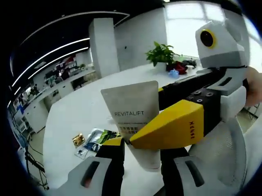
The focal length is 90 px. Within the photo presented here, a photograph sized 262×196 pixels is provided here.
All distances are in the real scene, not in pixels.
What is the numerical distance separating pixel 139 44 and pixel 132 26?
2.607 feet

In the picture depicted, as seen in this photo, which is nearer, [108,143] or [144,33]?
[108,143]

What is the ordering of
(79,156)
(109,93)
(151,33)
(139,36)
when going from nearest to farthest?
(109,93)
(79,156)
(151,33)
(139,36)

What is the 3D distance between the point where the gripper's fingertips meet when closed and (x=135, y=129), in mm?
42

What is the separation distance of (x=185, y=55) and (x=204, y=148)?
7.311 ft

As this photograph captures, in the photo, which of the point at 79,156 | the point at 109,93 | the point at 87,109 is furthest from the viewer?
the point at 87,109

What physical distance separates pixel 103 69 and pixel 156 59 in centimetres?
217.1

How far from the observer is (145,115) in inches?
3.18

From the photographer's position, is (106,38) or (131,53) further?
(131,53)

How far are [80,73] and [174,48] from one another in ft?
10.157

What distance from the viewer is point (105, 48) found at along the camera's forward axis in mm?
2196

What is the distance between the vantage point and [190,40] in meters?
1.433

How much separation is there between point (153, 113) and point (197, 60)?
209.6cm

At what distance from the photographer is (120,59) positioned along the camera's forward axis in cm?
320.7

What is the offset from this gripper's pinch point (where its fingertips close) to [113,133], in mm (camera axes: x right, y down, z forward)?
(-100, 80, 193)

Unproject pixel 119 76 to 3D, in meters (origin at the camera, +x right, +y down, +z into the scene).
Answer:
(-0.250, -0.300, 1.033)

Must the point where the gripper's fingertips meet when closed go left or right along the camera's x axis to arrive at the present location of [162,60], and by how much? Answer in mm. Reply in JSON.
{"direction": "right", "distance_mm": 241}

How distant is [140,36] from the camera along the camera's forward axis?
220.3 centimetres

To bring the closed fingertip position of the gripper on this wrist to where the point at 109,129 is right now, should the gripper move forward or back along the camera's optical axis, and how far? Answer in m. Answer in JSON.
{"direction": "forward", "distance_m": 0.217}

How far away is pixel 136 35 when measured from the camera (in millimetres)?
2256

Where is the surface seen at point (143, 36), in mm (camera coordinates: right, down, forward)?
(113, -2007, 2149)

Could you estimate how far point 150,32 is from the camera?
1.951 m

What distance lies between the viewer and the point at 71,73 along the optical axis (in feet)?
8.580

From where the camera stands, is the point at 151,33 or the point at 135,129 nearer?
the point at 135,129

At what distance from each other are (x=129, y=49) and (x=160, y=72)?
2359mm

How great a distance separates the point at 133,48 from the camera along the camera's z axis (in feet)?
8.563

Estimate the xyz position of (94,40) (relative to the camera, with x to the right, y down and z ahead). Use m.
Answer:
(-1.361, -1.813, 1.882)
